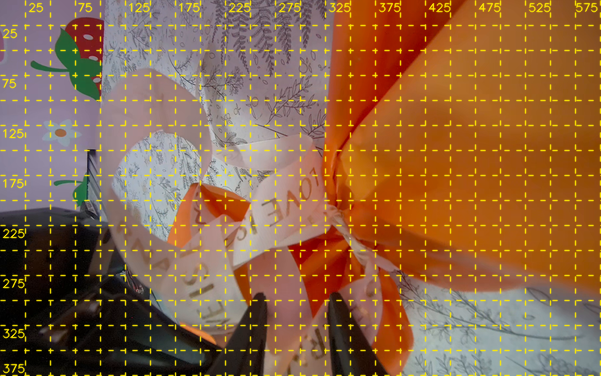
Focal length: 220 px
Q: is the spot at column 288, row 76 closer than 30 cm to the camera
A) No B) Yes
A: B) Yes
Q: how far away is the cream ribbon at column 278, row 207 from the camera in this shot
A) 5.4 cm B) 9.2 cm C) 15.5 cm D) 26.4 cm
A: B) 9.2 cm
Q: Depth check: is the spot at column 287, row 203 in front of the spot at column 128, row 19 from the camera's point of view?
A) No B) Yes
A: B) Yes
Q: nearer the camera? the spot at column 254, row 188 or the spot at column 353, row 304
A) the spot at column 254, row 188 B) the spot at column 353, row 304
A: B) the spot at column 353, row 304
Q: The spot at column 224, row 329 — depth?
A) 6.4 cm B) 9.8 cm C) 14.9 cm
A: B) 9.8 cm
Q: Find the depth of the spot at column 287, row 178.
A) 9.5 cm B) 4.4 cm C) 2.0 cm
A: A) 9.5 cm
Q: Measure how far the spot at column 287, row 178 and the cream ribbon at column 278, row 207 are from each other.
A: 1.2 cm
